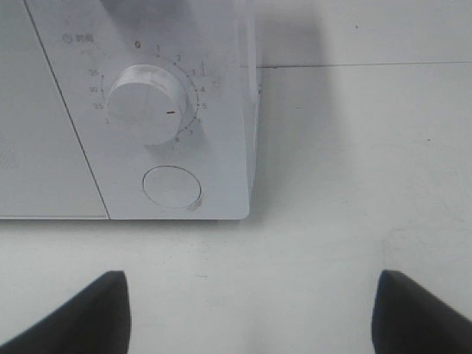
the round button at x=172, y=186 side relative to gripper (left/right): left
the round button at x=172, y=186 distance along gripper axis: 14.5 cm
